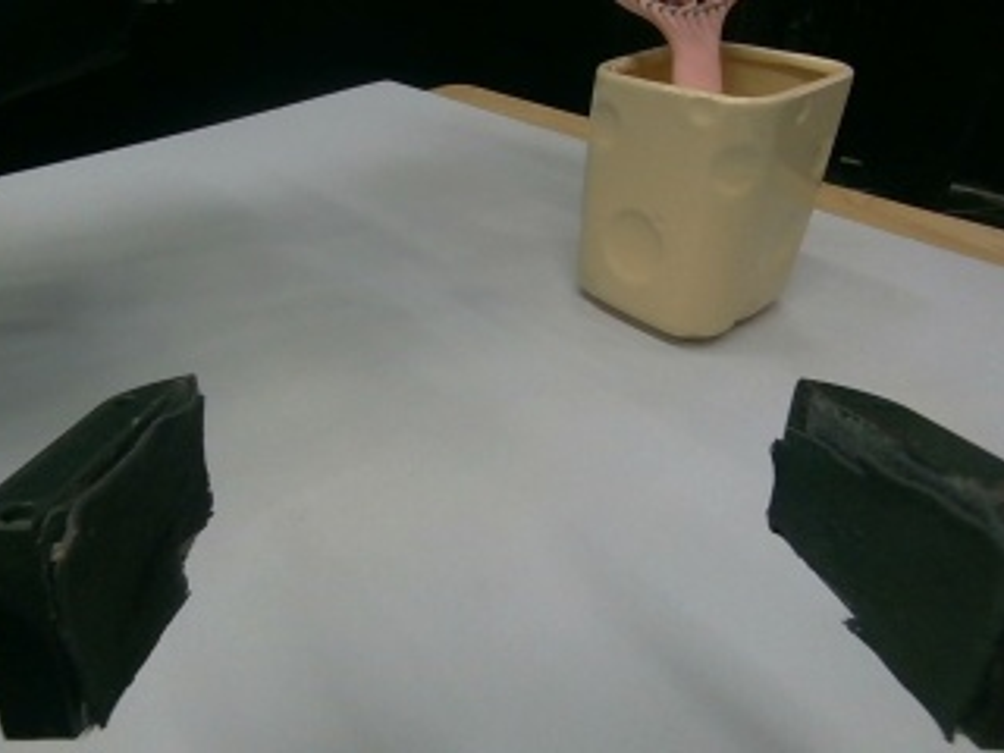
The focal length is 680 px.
Toward the cup @ <710, 189>, the pink handle @ <694, 51> must move in the image in this vertical direction: down.
to get centred horizontally in the frame, the pink handle @ <694, 51> needs to go left.
to get centred horizontally in the frame, the cup @ <710, 189> needs to go left.
